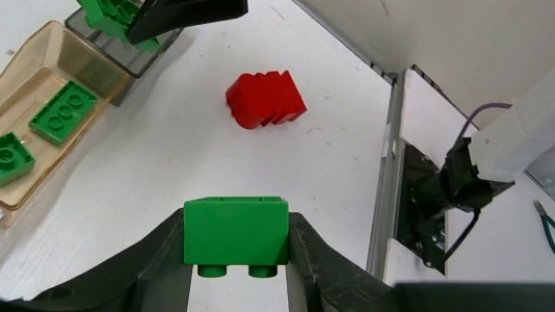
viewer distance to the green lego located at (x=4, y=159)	34 cm
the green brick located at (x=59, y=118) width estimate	3 cm
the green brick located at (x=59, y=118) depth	37 cm
